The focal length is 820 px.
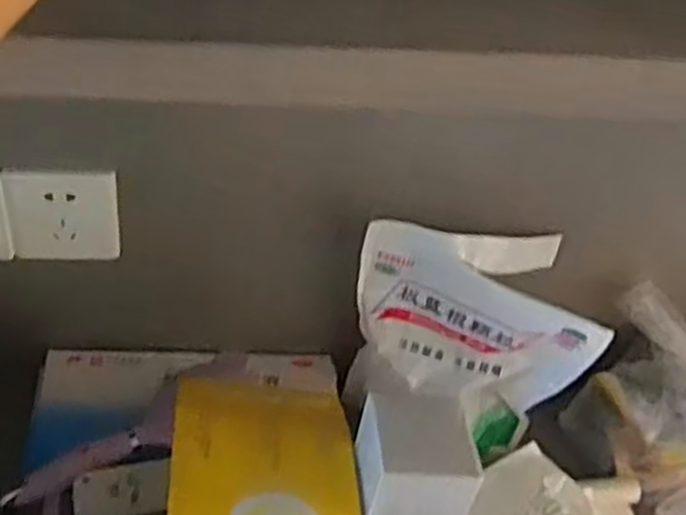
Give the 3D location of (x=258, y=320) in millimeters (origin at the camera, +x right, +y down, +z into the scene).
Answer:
(-83, 61, 789)

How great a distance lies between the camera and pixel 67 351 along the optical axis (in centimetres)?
75.5

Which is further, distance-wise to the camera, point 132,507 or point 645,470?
point 645,470

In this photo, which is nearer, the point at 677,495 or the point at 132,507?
the point at 132,507

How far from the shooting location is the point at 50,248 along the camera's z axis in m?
0.663

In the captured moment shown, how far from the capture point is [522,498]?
655 mm

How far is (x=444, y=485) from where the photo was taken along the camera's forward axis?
1.923 feet

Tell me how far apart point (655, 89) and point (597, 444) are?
637mm

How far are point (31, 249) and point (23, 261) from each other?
0.021 m

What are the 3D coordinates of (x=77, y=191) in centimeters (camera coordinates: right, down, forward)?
(-21.2, -5.3, 63.4)

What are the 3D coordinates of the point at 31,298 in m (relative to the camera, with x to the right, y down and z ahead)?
(-0.274, 0.037, 0.695)

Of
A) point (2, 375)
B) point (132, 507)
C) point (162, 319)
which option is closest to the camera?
point (132, 507)

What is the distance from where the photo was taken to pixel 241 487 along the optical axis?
1.764 ft

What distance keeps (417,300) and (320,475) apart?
0.200 m

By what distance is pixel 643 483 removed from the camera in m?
0.777

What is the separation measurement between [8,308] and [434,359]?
370 mm

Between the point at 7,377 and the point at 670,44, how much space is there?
620 mm

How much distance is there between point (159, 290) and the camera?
2.480 ft

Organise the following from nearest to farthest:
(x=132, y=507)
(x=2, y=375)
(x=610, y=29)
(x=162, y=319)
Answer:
(x=610, y=29) < (x=132, y=507) < (x=2, y=375) < (x=162, y=319)

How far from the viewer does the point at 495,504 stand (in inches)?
25.34

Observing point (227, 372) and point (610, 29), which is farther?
point (227, 372)

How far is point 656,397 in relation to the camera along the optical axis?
2.521ft

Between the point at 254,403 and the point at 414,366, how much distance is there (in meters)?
0.181
